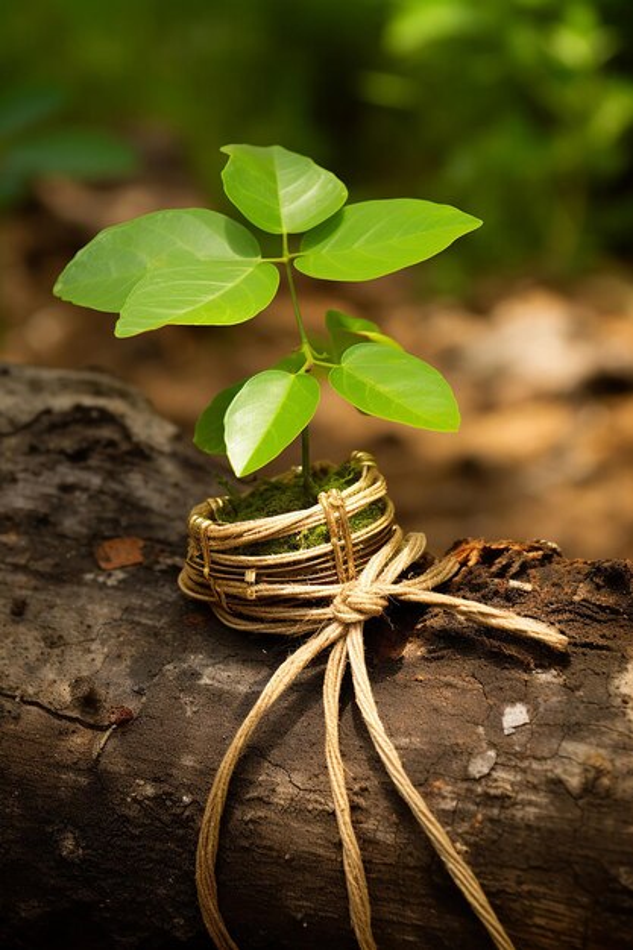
How far does the camera sit from the green moss clump at 295,501? A rough figure will do. Reply in plain English. It's about 0.48m away.
Checking: how far is the green leaf at 151,252 from the twine knot at 359,603? A rough figure will do. Reply in plain English. Somewhere around 0.12m.
Taking depth into account, what's the distance between the plant stem at 308,361 and the green moss clump at 295,501? A rough figure will do. Reply in plain English. Looks like 0.05m.
How long is the green moss clump at 295,501 from one end to the other? A rough figure will do. Reply in plain English. I'd put the green moss clump at 295,501 at 0.05m.
